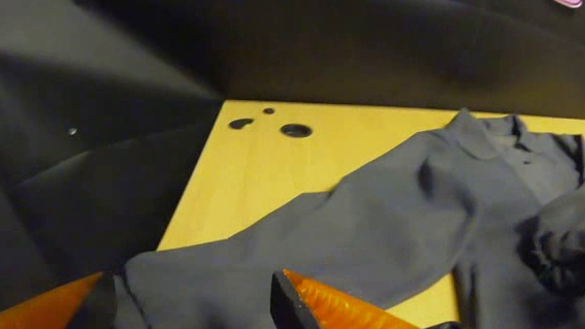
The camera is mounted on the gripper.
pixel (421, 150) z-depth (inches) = 20
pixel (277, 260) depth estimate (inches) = 12
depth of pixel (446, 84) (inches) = 24
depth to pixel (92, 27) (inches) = 17
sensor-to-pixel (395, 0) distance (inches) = 19
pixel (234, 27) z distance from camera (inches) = 19
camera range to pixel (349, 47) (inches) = 21
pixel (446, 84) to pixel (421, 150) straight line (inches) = 8
